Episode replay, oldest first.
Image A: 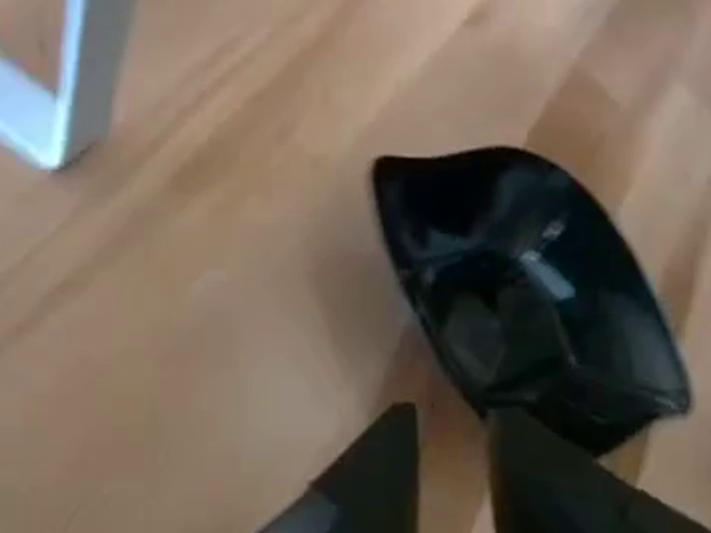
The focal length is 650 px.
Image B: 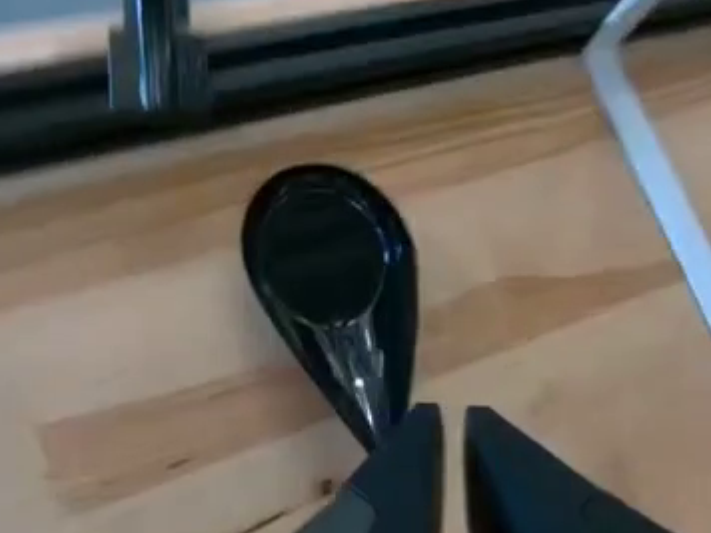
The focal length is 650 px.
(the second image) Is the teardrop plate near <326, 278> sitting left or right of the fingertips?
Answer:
Left
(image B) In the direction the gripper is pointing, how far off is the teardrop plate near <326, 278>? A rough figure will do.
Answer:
About 9 cm
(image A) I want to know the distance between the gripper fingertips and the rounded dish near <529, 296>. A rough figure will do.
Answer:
About 7 cm
